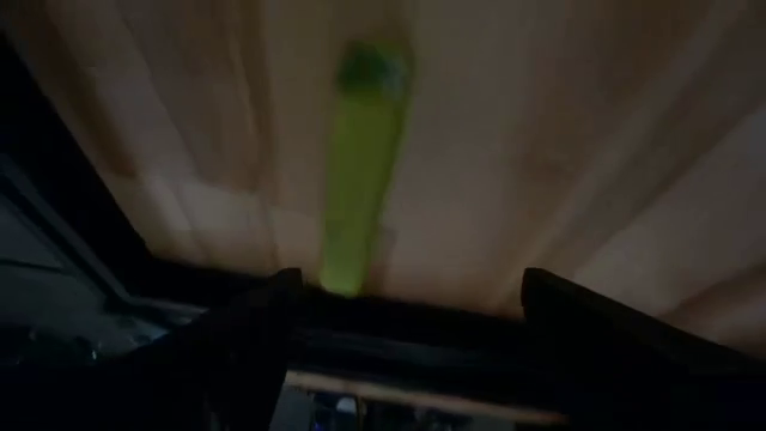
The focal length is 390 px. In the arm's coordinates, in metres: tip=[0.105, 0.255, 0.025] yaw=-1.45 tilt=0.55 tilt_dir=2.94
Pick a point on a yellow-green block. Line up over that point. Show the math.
Yellow-green block: pixel (363, 168)
Where the gripper would land: (431, 220)
Offset right in the picture ≈ -0.016 m
Offset up in the picture ≈ 0.038 m
Picture right, in the arm's axes = (cos(yaw), sin(yaw)) = (cos(-1.45), sin(-1.45)) = (0.121, -0.993)
Picture up, in the arm's axes = (-sin(yaw), cos(yaw)) = (0.993, 0.121)
Move = offset right × picture right + offset up × picture up = -0.016 × (0.121, -0.993) + 0.038 × (0.993, 0.121) = (0.036, 0.020) m
Target = tip + move = (0.105, 0.255) + (0.036, 0.020) = (0.141, 0.275) m
Distance to move = √(0.036² + 0.020²) = 0.041 m
Already lined up (within 0.02 m)? 0.041 ≥ 0.02, so no
